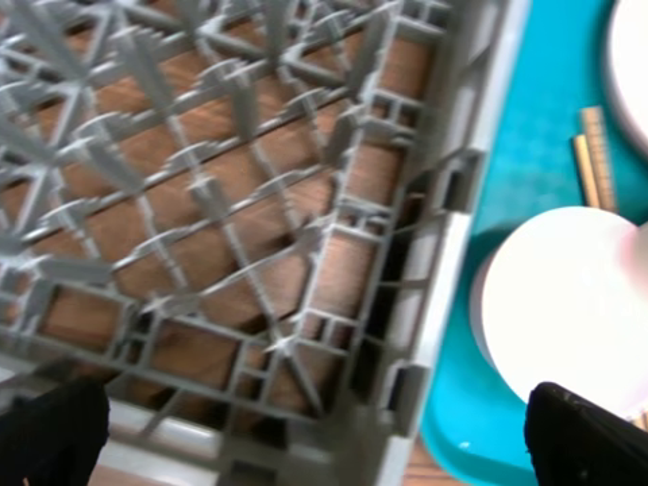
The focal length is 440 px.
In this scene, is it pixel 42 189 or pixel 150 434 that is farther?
pixel 42 189

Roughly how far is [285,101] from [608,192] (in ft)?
0.733

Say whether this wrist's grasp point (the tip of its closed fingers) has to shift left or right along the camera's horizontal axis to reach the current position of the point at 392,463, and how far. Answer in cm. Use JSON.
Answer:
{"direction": "right", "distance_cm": 2.9}

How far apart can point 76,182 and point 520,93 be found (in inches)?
11.59

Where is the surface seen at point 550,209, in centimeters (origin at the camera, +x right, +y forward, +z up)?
(15.2, 29.5, 2.2)

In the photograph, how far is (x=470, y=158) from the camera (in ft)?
0.645

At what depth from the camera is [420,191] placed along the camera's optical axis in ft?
0.829

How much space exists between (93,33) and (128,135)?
0.235ft

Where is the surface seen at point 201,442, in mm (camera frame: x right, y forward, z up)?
(-53, 189, -87)

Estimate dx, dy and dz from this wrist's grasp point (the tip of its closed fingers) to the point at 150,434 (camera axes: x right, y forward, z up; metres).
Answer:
(-0.069, 0.084, -0.045)

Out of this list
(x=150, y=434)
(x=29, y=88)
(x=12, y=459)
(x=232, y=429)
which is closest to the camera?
(x=12, y=459)

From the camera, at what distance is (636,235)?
0.253 metres

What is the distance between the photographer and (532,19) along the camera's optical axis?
308 mm

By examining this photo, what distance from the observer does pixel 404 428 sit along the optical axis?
0.178 metres

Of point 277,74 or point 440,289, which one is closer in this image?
point 440,289

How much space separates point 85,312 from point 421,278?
0.640 ft

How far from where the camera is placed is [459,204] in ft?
0.640

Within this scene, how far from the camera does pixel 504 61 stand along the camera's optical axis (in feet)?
0.635

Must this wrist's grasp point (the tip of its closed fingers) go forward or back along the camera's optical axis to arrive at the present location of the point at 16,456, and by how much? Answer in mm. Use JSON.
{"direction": "back", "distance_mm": 28}

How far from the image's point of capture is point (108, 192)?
264mm

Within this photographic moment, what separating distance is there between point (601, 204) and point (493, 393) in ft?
0.480

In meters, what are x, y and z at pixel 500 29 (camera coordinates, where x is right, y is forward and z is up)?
(0.078, 0.195, 0.095)

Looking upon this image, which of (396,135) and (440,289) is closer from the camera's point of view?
(440,289)

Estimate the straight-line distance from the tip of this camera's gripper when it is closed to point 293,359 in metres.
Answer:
0.168

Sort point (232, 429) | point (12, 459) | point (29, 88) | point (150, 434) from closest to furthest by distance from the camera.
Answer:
1. point (12, 459)
2. point (150, 434)
3. point (232, 429)
4. point (29, 88)

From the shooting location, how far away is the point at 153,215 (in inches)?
10.34

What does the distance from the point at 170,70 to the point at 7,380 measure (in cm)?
19.7
